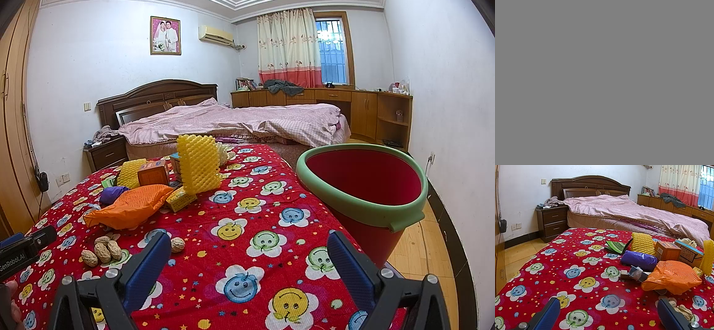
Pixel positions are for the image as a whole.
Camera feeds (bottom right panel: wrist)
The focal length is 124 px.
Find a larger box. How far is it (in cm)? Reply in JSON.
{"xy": [689, 253], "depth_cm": 26.1}
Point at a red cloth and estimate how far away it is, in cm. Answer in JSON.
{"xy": [579, 284], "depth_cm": 20.3}
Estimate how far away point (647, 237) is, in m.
0.310
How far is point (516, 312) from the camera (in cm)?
13.2
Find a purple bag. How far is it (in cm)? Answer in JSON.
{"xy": [639, 260], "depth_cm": 24.4}
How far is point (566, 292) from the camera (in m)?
0.182
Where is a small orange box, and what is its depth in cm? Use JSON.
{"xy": [667, 252], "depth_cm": 25.2}
